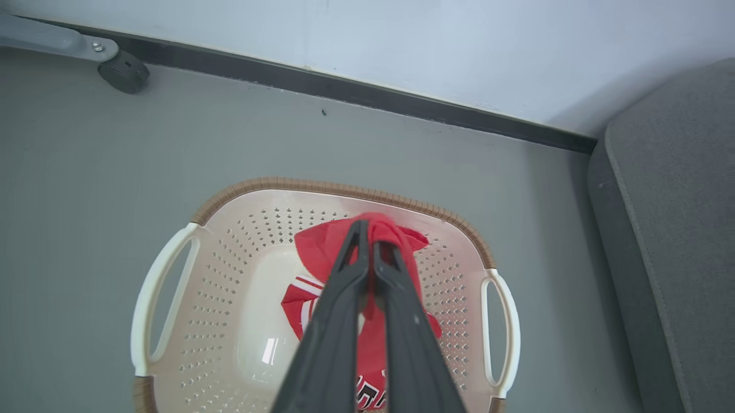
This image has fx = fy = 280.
Who's farther from the camera here, the point at 229,330 or the point at 178,393?
the point at 229,330
Judging from the image, how far is the point at 178,393 from the point at 186,374, in cm? Roughly is fine.
roughly 2 cm
How far from the camera would you say the point at 655,18 is, in cm? Roughly is fine.
roughly 34 cm
Tell me if the point at 108,355 is farther away than the point at 371,127. Reply YES or NO.
NO
farther from camera: the point at 403,106 than the point at 186,374? Reply YES or NO.
YES
